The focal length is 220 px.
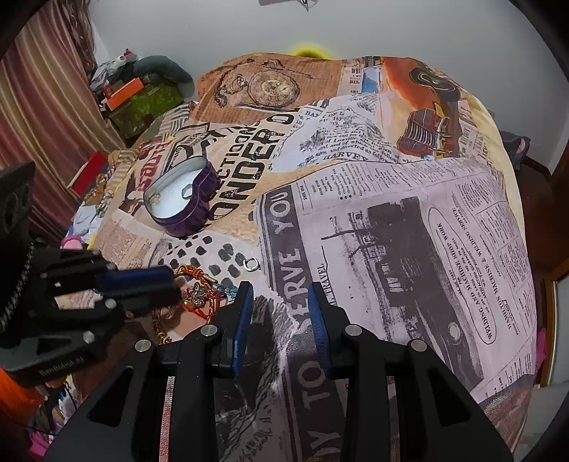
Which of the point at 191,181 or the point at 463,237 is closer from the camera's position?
the point at 463,237

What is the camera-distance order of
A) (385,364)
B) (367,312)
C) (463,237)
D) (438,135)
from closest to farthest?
1. (385,364)
2. (367,312)
3. (463,237)
4. (438,135)

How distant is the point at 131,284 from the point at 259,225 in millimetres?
105

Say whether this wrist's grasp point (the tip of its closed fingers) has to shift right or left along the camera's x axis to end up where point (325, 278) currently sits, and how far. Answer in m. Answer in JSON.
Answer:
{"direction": "right", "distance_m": 0.031}

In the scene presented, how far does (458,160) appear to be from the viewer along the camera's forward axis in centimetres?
20.6

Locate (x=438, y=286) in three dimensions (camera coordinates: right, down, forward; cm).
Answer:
(12.2, 3.9, 13.1)

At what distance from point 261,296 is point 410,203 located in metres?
0.15

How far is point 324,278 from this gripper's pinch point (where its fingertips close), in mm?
33

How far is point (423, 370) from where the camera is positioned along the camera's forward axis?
5.0 centimetres

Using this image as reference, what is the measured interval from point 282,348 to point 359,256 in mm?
83

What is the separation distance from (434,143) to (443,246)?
0.23 meters

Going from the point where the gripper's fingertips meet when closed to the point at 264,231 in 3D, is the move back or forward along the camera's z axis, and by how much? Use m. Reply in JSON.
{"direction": "forward", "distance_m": 0.039}

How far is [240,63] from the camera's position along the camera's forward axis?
46.5cm

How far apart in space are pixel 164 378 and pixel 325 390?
0.08m

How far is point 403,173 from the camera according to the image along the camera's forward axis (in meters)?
0.19

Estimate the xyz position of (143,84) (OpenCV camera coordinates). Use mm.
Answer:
(-921, -1038, 1030)

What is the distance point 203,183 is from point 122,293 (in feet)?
0.54

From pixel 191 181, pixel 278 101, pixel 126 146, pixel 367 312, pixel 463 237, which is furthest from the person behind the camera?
pixel 126 146

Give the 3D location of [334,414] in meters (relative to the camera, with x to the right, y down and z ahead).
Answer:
(0.029, 0.093, 0.083)

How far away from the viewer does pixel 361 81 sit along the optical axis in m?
0.47

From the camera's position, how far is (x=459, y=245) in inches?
5.75

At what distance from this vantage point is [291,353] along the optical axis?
112 mm

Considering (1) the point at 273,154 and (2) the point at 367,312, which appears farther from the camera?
(1) the point at 273,154

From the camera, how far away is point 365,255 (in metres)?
0.15

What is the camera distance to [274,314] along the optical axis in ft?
0.43

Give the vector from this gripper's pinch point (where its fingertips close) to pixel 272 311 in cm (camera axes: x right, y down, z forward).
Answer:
(-0.4, 1.1, 0.3)

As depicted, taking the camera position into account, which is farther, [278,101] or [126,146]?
[126,146]
